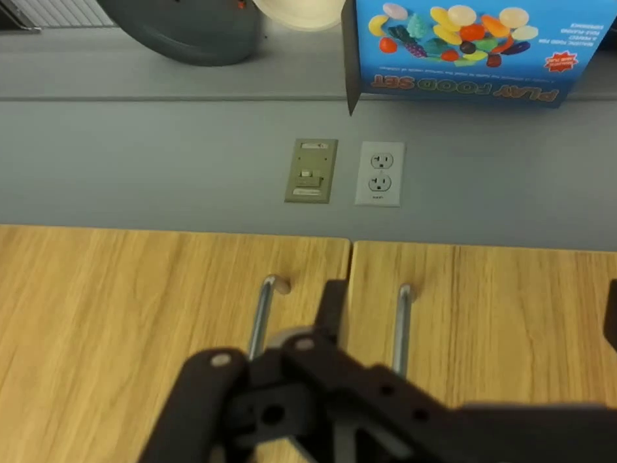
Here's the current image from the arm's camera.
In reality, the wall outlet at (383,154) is 7 centimeters wide.
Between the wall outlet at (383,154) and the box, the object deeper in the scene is the wall outlet.
